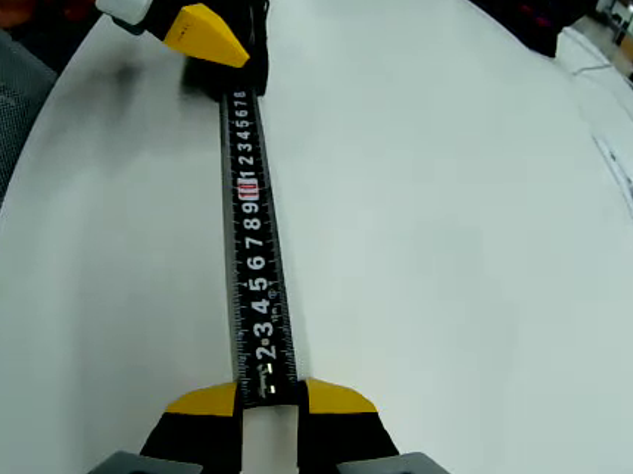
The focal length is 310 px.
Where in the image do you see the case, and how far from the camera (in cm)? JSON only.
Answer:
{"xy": [230, 13], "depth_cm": 16.1}

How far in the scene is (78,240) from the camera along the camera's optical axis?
0.492ft

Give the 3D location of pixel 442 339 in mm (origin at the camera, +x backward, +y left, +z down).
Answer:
(-141, -64, 50)

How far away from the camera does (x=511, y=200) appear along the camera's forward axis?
176 millimetres

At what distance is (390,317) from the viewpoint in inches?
5.66

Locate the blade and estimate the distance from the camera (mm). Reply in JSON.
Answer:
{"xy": [249, 245], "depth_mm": 129}

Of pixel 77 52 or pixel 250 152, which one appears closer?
pixel 250 152

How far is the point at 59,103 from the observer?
0.20 meters

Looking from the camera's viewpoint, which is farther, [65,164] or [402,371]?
[65,164]

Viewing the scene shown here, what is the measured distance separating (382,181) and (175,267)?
122 mm

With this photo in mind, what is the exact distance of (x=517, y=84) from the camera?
233mm

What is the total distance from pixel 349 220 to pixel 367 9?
0.27 meters

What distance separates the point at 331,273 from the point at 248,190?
5.6 cm

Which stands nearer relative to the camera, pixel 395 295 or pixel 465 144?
pixel 395 295

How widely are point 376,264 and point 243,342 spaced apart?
2.98 inches

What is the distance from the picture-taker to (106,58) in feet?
0.77

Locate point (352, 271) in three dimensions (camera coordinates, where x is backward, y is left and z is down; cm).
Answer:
(-15.2, -1.8, 1.7)

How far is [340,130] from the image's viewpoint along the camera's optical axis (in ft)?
0.63

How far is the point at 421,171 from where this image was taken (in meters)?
0.18
